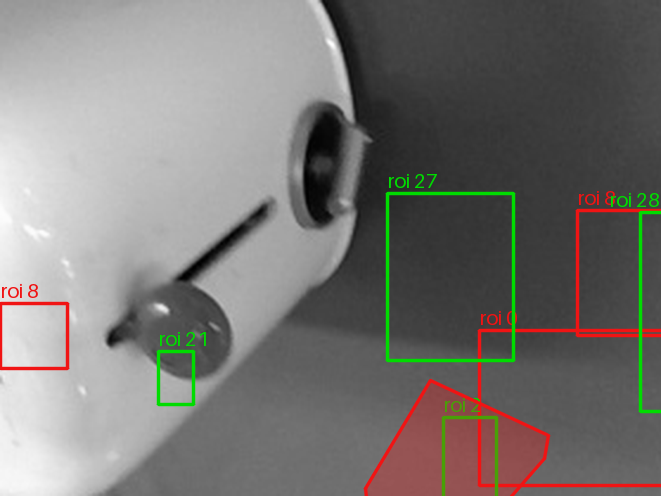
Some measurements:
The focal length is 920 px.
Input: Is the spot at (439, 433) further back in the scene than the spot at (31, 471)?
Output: yes
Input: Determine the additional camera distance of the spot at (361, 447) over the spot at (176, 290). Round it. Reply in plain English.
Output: The offset in depth of the spot at (361, 447) relative to the spot at (176, 290) is 8 inches.
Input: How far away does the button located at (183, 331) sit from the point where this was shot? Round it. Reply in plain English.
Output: Measured from the camera, the button located at (183, 331) is 8 inches away.
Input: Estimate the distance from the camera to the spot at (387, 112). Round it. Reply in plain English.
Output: Along the camera's viewing axis, the spot at (387, 112) is 13 inches out.
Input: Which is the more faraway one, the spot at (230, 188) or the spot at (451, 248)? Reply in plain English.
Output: Between the spot at (230, 188) and the spot at (451, 248), the more distant from the lens is the spot at (451, 248).
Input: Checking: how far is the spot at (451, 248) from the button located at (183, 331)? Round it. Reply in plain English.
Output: The segment joining the spot at (451, 248) and the button located at (183, 331) has a length of 6 inches.
